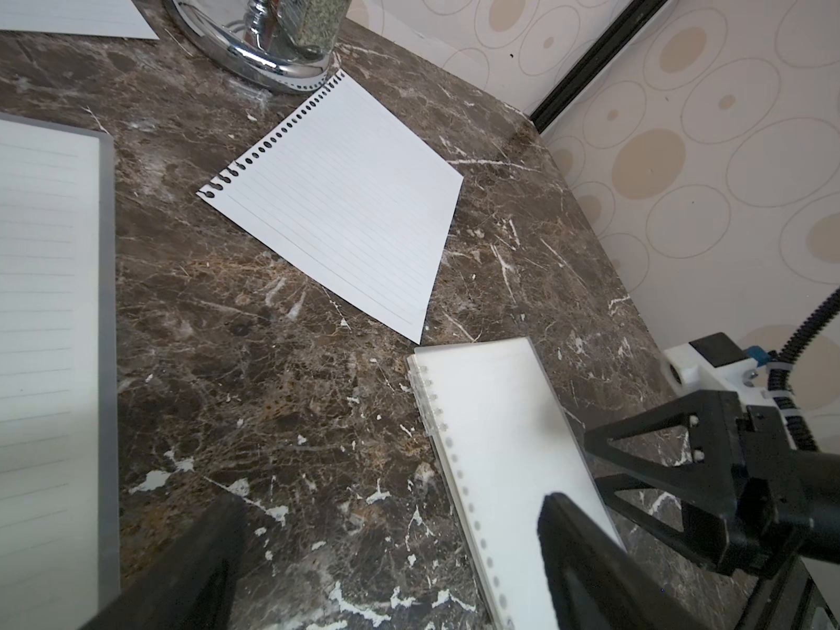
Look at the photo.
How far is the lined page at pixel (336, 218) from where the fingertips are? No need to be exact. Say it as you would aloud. twenty-three centimetres
